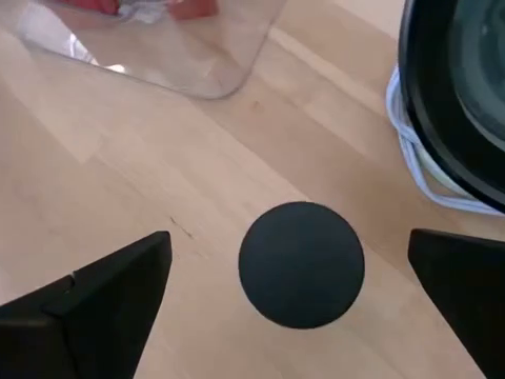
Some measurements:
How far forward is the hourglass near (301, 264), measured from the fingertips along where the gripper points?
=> 0.011 m
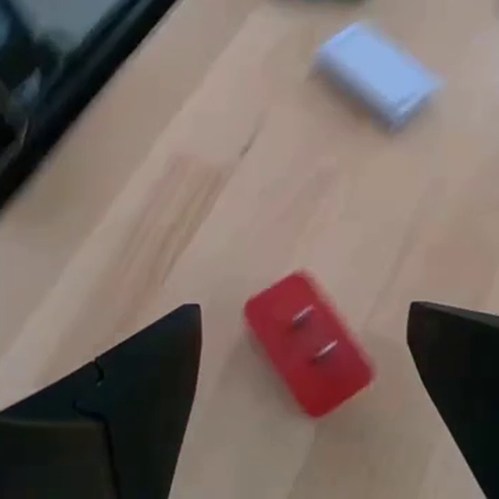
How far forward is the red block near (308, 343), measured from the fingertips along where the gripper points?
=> 0.037 m
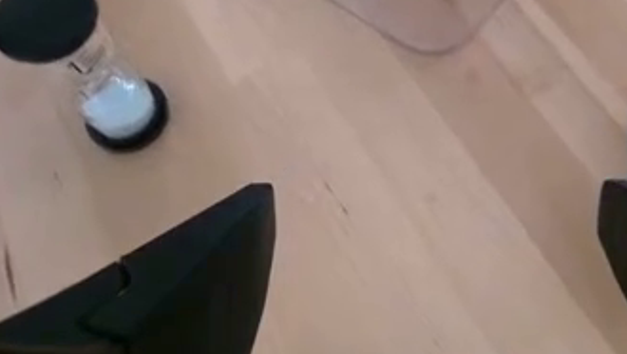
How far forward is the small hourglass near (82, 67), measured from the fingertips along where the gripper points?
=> 0.177 m
